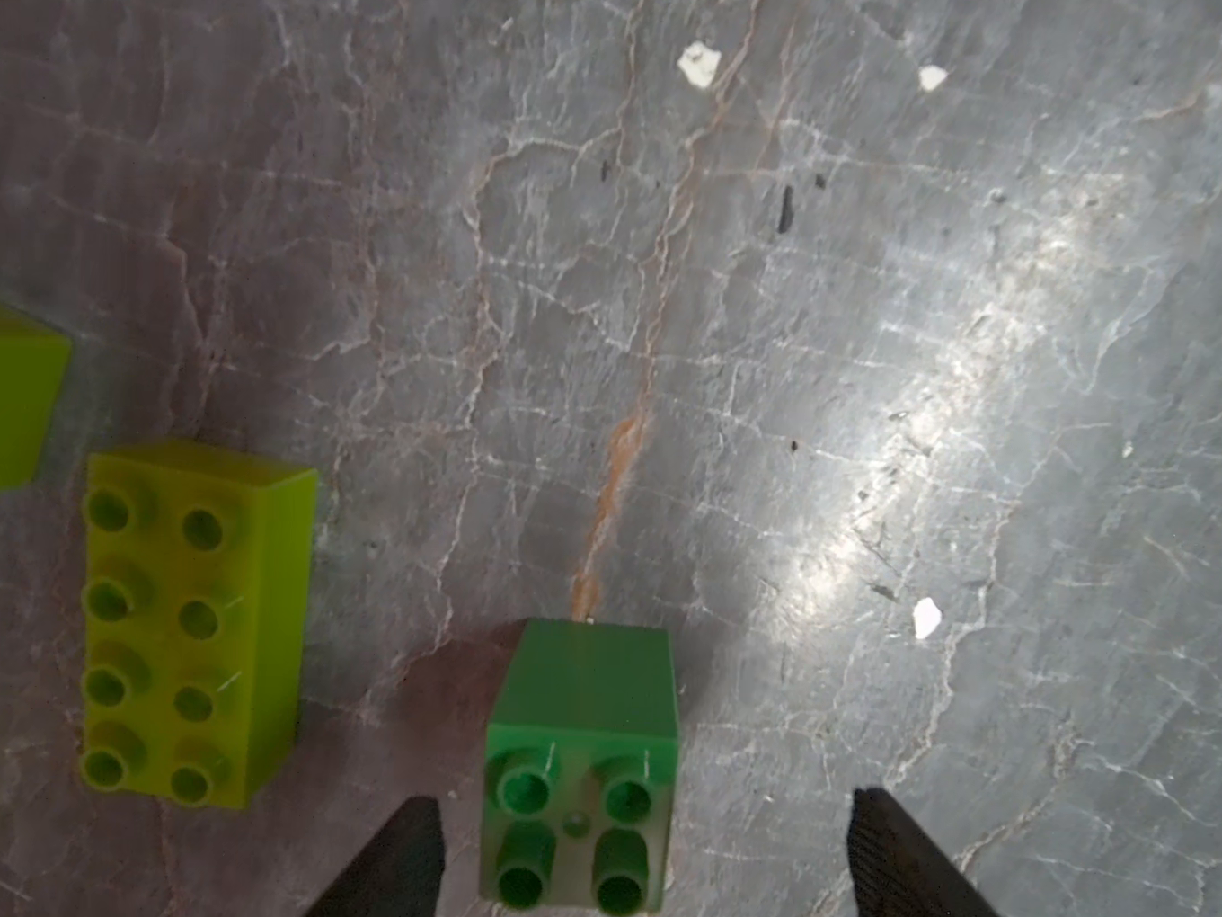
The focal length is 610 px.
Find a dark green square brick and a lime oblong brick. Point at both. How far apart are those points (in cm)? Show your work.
Dark green square brick: at (579, 768), depth ≈ 9.8 cm
Lime oblong brick: at (190, 617), depth ≈ 11.0 cm
Offset in the image plane ≈ 7.5 cm
Depth offset = 11.0 - 9.8 = 1.2 cm
Total distance = sqrt(offset in the image plane^2 + depth offset^2) = sqrt(7.5^2 + 1.2^2) = 7.6 cm
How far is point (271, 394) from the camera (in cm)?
12.4
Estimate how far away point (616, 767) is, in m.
0.095
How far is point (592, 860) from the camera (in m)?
0.100
